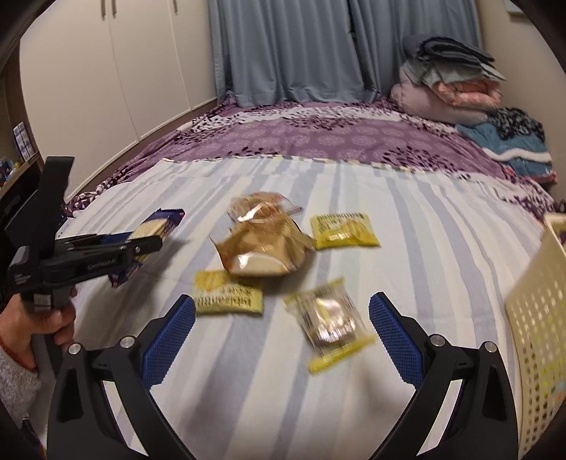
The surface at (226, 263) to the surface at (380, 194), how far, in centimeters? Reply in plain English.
Around 25.6 cm, point to point.

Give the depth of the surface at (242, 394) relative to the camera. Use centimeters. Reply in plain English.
Maybe 13.2 cm.

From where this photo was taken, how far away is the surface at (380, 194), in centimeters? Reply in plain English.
Depth: 31.6 cm.

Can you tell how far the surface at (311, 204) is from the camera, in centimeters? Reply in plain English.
Around 30.5 cm.

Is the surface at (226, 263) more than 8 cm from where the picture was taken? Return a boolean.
True

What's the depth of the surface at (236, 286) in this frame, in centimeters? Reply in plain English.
Roughly 19.5 cm.

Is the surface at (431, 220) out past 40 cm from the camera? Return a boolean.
False

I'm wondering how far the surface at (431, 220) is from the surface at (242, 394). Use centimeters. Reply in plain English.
30.1 cm

